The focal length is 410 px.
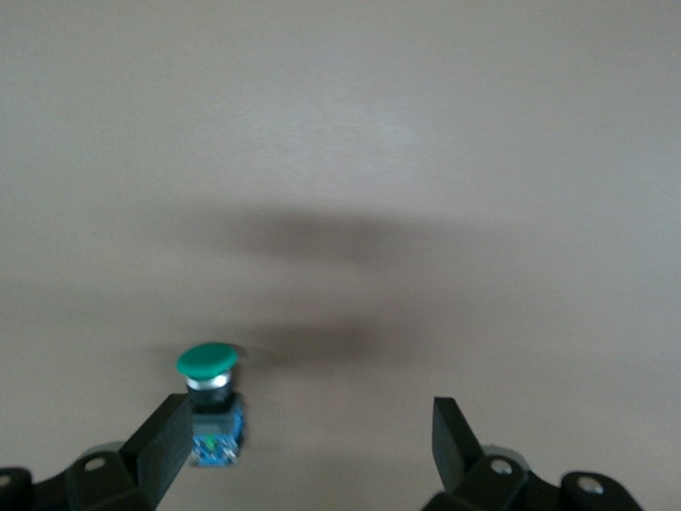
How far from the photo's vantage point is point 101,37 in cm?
25.5

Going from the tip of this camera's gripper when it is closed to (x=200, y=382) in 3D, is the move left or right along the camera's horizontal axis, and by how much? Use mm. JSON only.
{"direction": "left", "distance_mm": 81}

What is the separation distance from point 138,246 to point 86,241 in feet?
0.116

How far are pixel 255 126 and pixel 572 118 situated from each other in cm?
20.8

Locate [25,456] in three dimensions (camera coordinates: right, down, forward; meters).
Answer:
(-0.238, 0.149, 0.306)

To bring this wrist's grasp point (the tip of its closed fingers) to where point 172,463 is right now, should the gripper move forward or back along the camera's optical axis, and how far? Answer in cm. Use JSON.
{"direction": "back", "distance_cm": 3.1}

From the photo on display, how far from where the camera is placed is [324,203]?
0.276 metres

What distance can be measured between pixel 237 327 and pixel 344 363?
8.0cm

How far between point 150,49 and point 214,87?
1.78 inches

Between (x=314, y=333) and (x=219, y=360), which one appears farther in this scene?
(x=314, y=333)

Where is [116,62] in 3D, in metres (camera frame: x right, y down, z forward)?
(-0.143, -0.123, 0.258)

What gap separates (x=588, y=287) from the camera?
0.290 m

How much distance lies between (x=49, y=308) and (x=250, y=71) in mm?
214

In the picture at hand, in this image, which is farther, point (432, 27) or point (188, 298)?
point (188, 298)

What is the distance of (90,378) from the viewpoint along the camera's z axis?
0.971 feet

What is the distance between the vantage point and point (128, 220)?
0.276 m

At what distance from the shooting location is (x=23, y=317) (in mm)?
287

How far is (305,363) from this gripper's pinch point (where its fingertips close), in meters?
0.135

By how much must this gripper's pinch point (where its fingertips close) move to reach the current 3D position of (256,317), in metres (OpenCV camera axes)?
(-0.050, -0.017, 0.126)

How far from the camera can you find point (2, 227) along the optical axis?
0.903 feet

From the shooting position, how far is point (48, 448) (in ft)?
1.002

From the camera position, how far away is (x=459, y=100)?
0.265m

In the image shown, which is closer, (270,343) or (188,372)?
(188,372)

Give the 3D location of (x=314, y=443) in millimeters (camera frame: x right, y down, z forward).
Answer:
(-22, 140, 309)
